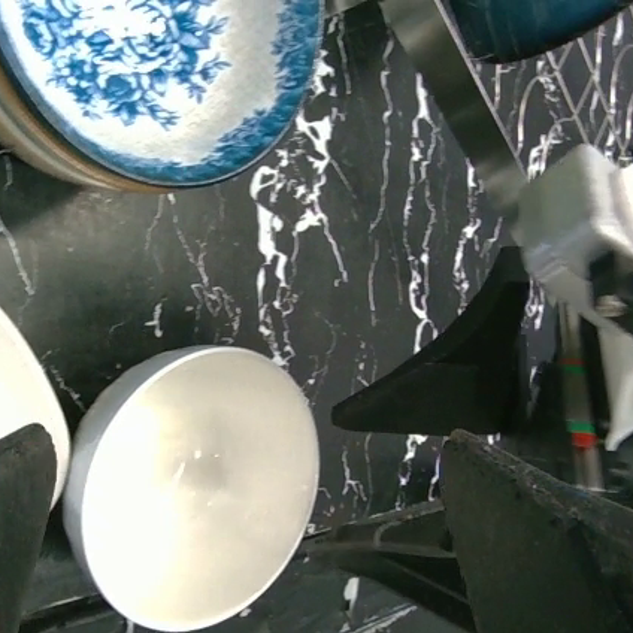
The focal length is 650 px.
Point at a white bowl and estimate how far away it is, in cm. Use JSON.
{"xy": [194, 469], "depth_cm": 29.8}
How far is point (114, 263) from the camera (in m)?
0.30
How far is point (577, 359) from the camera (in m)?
0.21
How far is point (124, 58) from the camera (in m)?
0.24
